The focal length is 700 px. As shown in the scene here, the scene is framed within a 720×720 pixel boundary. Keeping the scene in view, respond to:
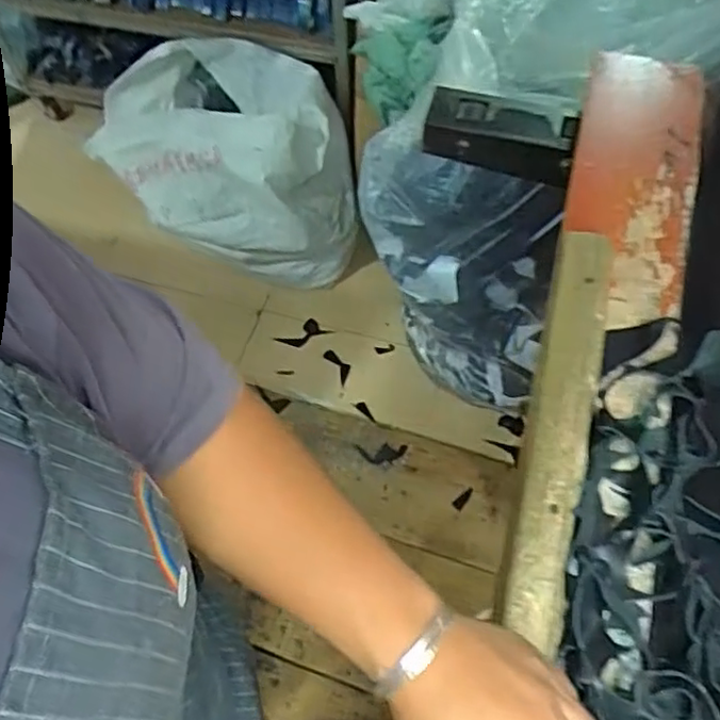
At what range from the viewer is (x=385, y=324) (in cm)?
170.5

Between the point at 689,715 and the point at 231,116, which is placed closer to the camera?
the point at 689,715

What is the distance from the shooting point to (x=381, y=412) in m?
1.676

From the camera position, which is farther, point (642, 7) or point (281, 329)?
point (281, 329)

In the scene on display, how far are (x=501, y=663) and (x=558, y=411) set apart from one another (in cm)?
18.5

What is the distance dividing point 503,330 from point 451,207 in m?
0.247

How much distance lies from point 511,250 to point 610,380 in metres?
0.427

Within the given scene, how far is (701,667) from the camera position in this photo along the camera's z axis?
0.427 meters

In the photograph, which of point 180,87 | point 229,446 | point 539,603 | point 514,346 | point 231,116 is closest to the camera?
point 229,446

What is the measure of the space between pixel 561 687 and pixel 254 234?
1317 millimetres

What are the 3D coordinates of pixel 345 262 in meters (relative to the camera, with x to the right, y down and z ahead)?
(-0.035, -0.235, 1.680)

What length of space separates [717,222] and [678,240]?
0.092 meters

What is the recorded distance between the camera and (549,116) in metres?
0.745

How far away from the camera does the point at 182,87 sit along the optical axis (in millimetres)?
1621

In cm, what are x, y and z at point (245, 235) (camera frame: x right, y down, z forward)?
(-25.8, -28.0, 156.7)

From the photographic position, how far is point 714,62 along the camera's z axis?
0.765 m

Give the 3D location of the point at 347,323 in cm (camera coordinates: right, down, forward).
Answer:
(-3.0, -9.0, 169.6)

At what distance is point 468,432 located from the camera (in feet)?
5.302

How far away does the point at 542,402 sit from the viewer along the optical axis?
0.498m

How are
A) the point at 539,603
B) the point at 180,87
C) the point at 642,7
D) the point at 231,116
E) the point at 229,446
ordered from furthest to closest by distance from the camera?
the point at 180,87 > the point at 231,116 > the point at 642,7 > the point at 539,603 > the point at 229,446

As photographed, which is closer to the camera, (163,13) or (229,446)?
(229,446)

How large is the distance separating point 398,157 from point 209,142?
2.126ft

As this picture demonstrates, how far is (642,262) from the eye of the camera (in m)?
0.606
